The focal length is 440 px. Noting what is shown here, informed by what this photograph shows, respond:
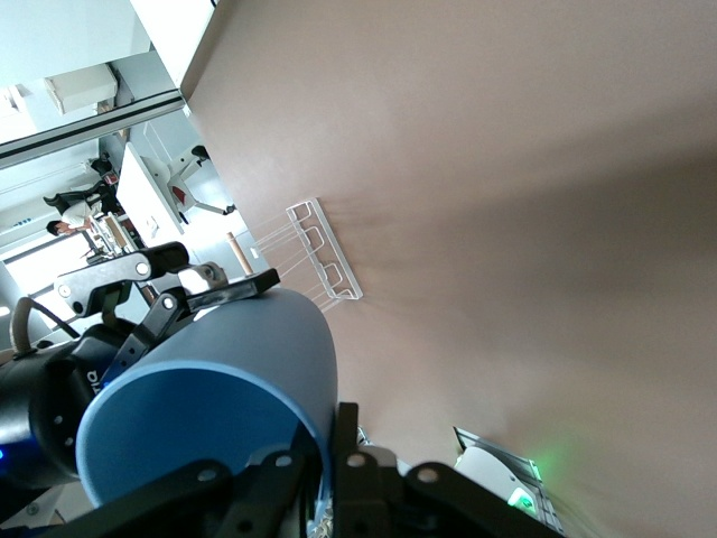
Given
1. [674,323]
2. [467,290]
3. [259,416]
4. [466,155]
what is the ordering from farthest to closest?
[467,290], [466,155], [674,323], [259,416]

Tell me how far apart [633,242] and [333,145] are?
1.520 feet

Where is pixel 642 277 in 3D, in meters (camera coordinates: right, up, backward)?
(0.275, -0.007, -0.421)

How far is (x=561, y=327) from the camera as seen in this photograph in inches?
21.02

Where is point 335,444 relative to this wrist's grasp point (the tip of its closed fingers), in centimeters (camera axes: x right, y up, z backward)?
(0.3, 0.8, 3.5)

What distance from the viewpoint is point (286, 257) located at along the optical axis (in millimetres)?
1122

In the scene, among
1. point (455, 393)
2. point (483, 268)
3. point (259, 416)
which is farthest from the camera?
point (455, 393)

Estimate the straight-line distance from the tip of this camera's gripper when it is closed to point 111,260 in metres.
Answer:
0.154

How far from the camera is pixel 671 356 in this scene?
44.0 centimetres

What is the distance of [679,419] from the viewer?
0.471 m

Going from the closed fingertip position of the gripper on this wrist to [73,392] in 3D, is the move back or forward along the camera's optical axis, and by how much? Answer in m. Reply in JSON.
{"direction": "forward", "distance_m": 0.084}

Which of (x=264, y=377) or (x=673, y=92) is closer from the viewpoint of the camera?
(x=264, y=377)

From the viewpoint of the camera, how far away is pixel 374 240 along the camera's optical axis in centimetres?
76.0

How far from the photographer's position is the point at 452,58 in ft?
1.502

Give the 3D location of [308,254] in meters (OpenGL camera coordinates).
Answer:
(-0.122, 0.036, -1.002)

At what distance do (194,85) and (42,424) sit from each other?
970mm

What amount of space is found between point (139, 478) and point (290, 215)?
2.791 ft

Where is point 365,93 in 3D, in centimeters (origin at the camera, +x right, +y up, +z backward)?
(0.6, 24.1, -58.7)

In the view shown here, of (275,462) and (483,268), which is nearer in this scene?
(275,462)

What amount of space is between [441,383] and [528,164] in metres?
0.513

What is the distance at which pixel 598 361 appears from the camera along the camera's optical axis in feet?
1.692

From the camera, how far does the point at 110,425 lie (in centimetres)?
14.2

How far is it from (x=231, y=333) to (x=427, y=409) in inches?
34.54

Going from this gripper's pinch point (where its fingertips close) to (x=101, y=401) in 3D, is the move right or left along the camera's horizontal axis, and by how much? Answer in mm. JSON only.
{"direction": "left", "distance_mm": 67}

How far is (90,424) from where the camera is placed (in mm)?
131

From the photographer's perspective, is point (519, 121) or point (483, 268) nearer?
point (519, 121)

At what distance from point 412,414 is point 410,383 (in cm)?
12.1
